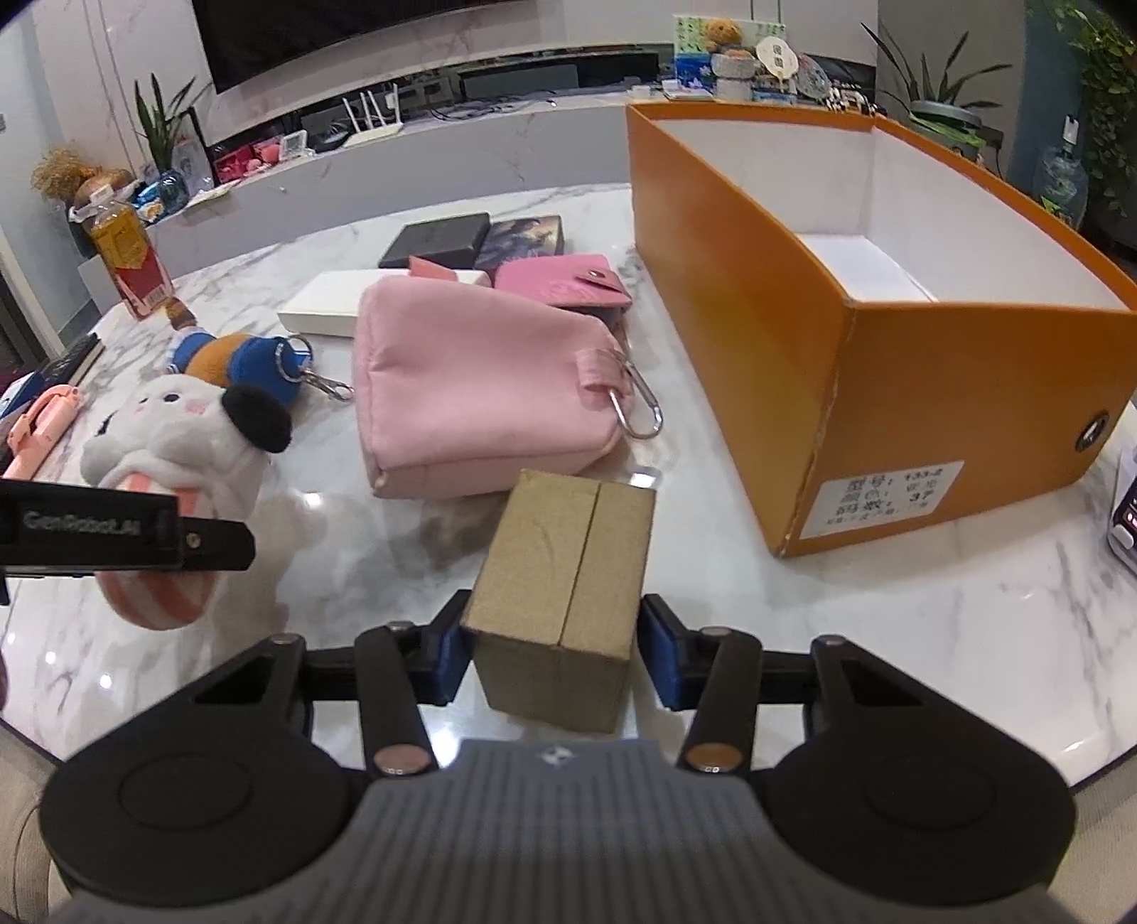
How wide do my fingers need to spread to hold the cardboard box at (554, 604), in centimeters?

About 3.6 cm, judging by the image.

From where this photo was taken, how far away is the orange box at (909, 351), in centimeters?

Roughly 11.9 cm from the viewpoint.

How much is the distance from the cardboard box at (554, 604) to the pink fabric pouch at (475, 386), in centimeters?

They're about 11.0 cm apart.

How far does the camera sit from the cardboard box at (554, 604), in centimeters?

11.4 cm from the camera.

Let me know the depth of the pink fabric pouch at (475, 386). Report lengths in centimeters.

About 20.0 cm.

